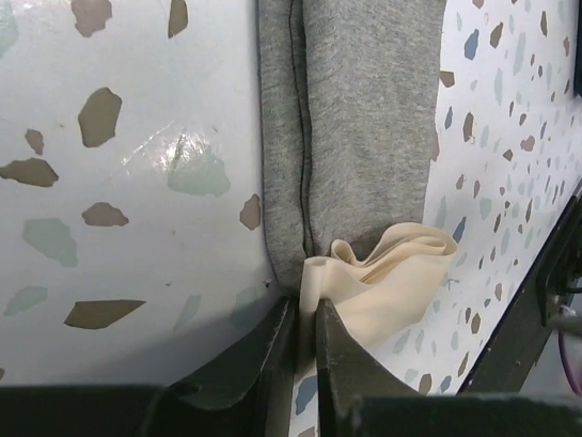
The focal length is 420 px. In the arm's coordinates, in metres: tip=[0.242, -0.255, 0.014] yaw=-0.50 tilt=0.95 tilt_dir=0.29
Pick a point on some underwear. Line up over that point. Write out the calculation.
Underwear: pixel (364, 116)
Where the gripper would land: (305, 306)
Error right in the picture ≈ 0.024 m
Error up in the picture ≈ 0.066 m
Picture right, in the arm's axes = (cos(yaw), sin(yaw)) = (cos(-0.50), sin(-0.50)) = (0.878, -0.479)
Picture up, in the arm's axes = (-sin(yaw), cos(yaw)) = (0.479, 0.878)
Move = error right × picture right + error up × picture up = 0.024 × (0.878, -0.479) + 0.066 × (0.479, 0.878) = (0.053, 0.046) m
Target = tip + move = (0.242, -0.255) + (0.053, 0.046) = (0.295, -0.209) m
Distance to move = √(0.053² + 0.046²) = 0.070 m
Already lined up (within 0.02 m)? 0.070 ≥ 0.02, so no
